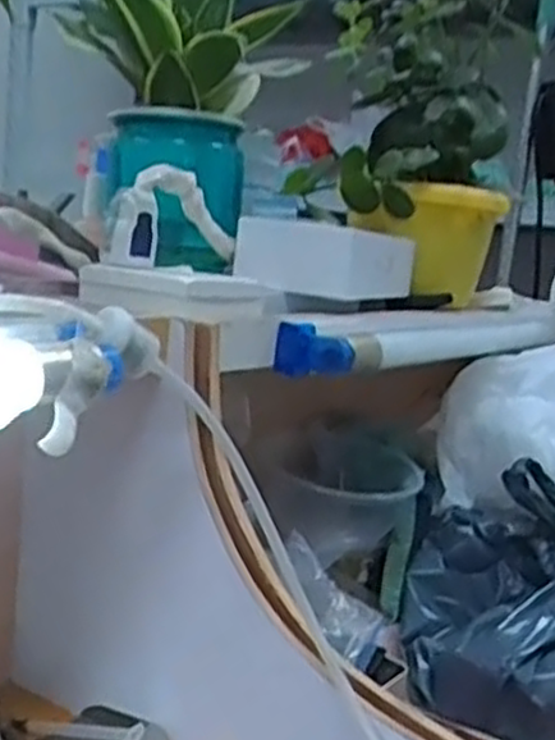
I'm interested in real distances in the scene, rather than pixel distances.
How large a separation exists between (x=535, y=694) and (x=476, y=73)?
53.5cm

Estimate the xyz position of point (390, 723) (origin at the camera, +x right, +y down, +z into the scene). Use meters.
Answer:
(0.056, 0.175, 0.454)

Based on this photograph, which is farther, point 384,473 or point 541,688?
point 384,473

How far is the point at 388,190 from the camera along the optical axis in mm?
796

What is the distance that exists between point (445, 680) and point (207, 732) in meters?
0.172

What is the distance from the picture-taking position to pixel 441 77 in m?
0.841

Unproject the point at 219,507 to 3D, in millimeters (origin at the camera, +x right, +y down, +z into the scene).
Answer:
(-32, 76, 508)

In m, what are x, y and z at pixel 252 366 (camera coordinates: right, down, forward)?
(-0.016, -0.002, 0.589)

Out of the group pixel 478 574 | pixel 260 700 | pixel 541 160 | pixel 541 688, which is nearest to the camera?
pixel 260 700

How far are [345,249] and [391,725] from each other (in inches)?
12.85

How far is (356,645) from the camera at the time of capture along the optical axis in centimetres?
56.0

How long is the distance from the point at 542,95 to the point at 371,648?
0.785 m

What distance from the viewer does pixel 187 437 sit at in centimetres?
50.6

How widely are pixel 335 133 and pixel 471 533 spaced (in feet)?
5.663

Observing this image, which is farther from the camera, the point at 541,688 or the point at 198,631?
the point at 541,688

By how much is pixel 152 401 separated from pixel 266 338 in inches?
4.09

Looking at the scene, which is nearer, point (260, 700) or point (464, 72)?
point (260, 700)

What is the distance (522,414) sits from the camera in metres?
0.779

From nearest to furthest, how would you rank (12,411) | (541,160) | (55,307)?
(12,411) → (55,307) → (541,160)

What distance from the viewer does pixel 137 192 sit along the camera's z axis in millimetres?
572

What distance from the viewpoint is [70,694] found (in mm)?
582

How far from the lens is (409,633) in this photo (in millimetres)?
678

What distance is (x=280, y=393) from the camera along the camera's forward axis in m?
0.851
